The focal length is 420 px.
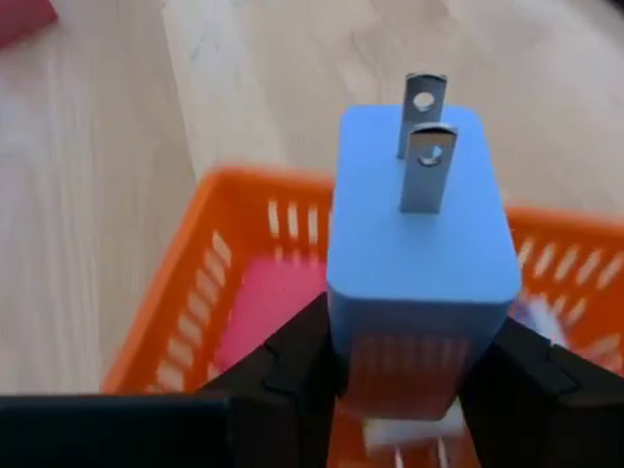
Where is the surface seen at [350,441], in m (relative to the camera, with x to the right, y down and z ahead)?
(0.013, 0.069, 0.138)

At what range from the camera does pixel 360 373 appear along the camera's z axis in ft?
0.251

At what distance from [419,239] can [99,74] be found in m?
0.264

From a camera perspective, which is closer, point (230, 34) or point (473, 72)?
point (473, 72)

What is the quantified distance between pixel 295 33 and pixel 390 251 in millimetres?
254

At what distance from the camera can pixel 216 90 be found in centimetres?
24.9

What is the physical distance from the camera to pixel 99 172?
219mm

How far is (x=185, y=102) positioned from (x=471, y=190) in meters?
0.212

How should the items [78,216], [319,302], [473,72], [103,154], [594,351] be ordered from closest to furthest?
[319,302]
[594,351]
[78,216]
[103,154]
[473,72]

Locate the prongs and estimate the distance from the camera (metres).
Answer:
(420, 148), 0.060 metres

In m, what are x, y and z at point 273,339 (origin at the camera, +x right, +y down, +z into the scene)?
(-0.007, 0.019, 0.077)

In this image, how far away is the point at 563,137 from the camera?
213 millimetres

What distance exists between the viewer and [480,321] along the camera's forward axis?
60 millimetres

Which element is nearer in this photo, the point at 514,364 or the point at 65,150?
the point at 514,364

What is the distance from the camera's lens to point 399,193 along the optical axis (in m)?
0.069

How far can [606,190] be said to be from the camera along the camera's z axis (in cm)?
19.2

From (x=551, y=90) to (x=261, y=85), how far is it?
0.557 feet

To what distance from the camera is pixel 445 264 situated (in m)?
0.060
